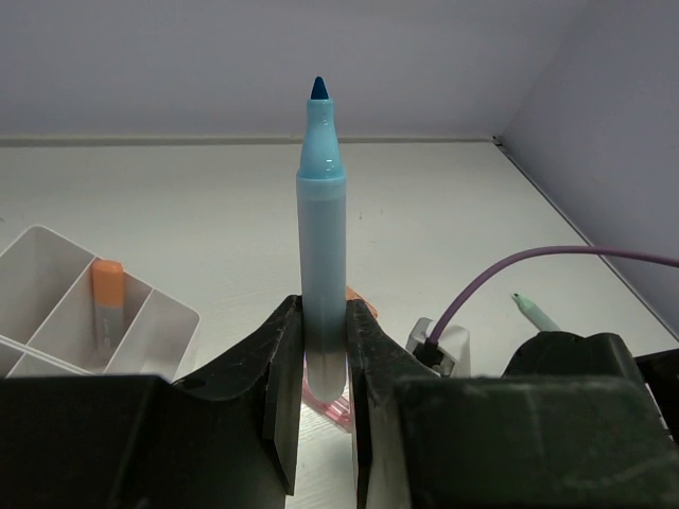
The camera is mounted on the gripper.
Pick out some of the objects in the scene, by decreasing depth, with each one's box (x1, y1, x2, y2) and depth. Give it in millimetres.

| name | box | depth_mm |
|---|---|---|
| white divided tray | [0, 226, 199, 381] | 373 |
| orange marker | [92, 260, 124, 354] | 345 |
| white plastic block | [406, 317, 471, 378] | 327 |

